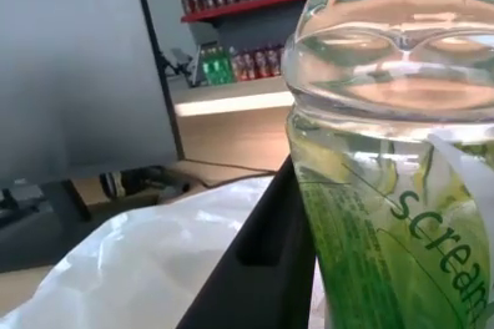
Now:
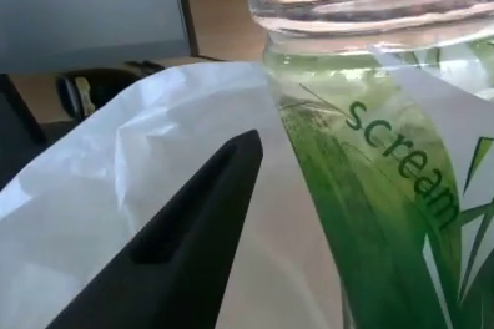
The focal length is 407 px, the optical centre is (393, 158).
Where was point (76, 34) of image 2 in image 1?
[108, 153]
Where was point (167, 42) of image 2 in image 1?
[161, 156]
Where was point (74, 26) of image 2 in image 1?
[107, 148]
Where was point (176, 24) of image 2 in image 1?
[166, 144]
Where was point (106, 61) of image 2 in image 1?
[126, 168]
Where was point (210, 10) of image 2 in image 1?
[198, 123]
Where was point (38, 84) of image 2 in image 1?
[88, 176]
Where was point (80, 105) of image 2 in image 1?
[115, 189]
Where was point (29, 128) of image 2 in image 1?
[80, 210]
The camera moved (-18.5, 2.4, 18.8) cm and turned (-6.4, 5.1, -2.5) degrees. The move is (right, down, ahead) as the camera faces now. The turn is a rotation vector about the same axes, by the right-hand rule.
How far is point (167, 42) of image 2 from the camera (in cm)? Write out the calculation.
In image 1: (161, 156)
Lens distortion: small
Corrected for the turn = (161, 156) rotated by (6.4, -5.1, 2.5) degrees = (109, 97)
Shift in x = 109 - 167 = -58 px
Pixels from centre = 109 - 393 = -284 px
Depth = (focal length * move right - pixels from centre * move ahead) / shift = (407 * (-18.5) - (-284) * 18.8) / (-58) = (-7529.5 - (-5339.2)) / (-58) = -2190.3 / (-58) = 37.8 cm
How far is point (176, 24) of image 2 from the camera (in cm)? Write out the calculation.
In image 1: (166, 144)
Lens distortion: small
Corrected for the turn = (166, 144) rotated by (6.4, -5.1, 2.5) degrees = (115, 85)
Shift in x = 115 - 176 = -61 px
Pixels from centre = 115 - 393 = -278 px
Depth = (focal length * move right - pixels from centre * move ahead) / shift = (407 * (-18.5) - (-278) * 18.8) / (-61) = (-7529.5 - (-5226.4)) / (-61) = -2303.1 / (-61) = 37.8 cm
